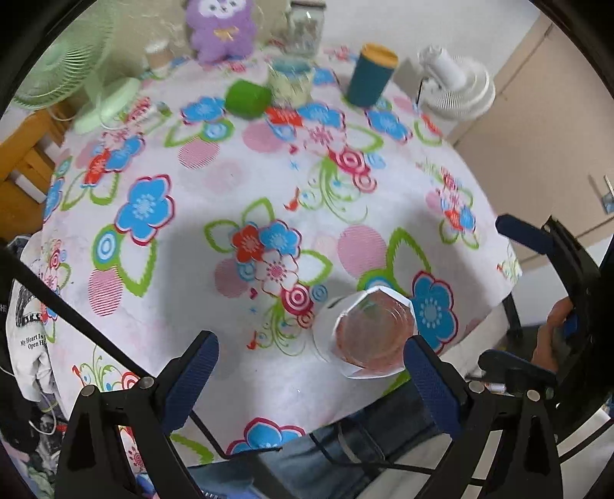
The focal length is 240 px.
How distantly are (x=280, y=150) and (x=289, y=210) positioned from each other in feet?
0.286

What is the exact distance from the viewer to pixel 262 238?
0.752ft

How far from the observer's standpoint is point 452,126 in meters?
0.982

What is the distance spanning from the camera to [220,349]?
19.5 centimetres

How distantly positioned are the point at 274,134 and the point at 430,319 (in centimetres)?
29.4

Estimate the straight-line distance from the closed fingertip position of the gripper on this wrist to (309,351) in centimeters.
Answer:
8.7

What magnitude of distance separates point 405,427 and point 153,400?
0.417m

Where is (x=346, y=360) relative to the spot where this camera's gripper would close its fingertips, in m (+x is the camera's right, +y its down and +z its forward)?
(0.025, 0.027, 0.016)

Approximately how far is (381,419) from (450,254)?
0.295 metres

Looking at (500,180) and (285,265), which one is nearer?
(285,265)

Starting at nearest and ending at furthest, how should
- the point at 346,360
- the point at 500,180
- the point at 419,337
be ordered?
the point at 419,337, the point at 346,360, the point at 500,180

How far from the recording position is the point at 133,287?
0.194 metres

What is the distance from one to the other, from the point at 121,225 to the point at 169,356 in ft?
0.527

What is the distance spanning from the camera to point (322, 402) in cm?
19.4

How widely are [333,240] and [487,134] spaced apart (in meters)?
1.269

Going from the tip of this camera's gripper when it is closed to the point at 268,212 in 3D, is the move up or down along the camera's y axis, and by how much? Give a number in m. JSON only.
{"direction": "up", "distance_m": 0.092}

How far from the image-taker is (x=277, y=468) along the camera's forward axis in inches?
11.95

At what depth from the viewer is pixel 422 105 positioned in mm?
593

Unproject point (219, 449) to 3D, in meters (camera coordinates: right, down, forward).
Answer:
(-0.086, 0.174, 0.164)

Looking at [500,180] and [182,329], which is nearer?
[182,329]

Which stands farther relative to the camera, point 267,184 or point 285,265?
point 267,184

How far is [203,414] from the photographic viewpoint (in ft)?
0.569

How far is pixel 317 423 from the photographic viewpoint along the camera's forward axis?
0.188 meters

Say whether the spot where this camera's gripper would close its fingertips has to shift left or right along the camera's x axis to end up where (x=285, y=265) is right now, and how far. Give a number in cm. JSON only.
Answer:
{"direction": "left", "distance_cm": 2.3}

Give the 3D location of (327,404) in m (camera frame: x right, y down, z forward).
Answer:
(0.017, 0.128, 0.194)

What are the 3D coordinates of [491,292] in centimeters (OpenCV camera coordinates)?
(25.5, 3.5, 25.8)

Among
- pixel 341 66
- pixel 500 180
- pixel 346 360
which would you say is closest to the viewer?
pixel 346 360
